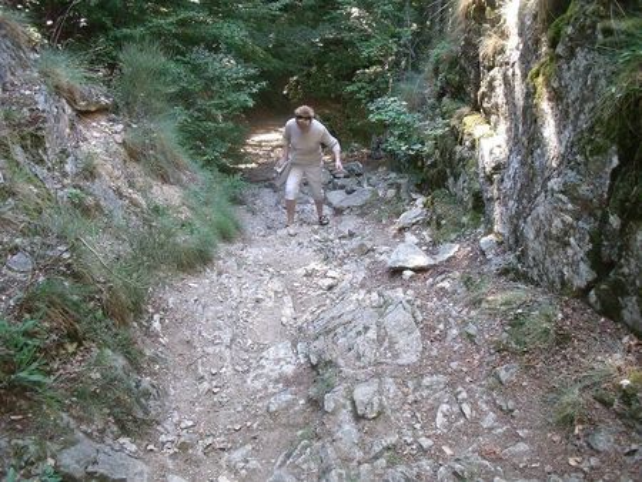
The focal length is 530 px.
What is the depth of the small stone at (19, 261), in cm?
353.3
